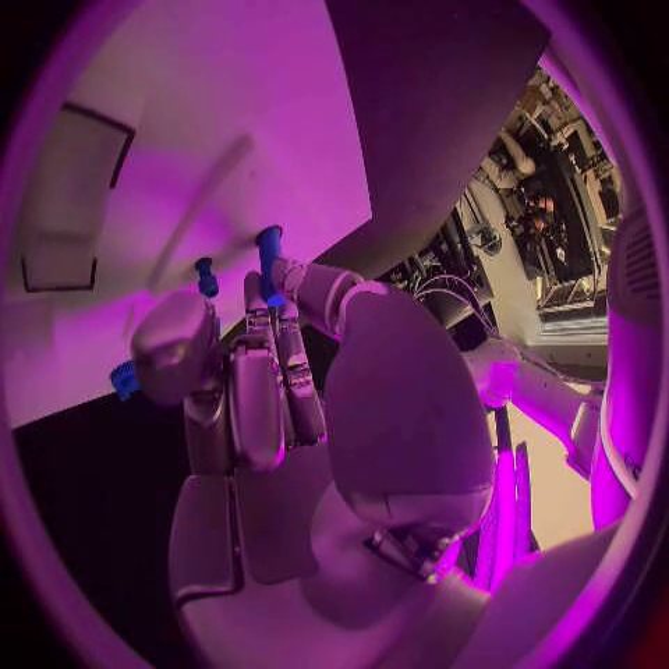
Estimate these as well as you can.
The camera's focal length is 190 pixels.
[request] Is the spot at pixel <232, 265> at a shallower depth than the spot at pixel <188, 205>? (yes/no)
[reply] No.
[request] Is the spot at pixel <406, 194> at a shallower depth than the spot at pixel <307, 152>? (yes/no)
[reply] No.
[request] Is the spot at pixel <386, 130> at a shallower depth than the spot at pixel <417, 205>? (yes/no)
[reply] Yes.
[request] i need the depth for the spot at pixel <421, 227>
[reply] Around 341 millimeters.
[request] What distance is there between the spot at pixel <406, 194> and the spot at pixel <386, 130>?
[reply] Around 111 millimeters.
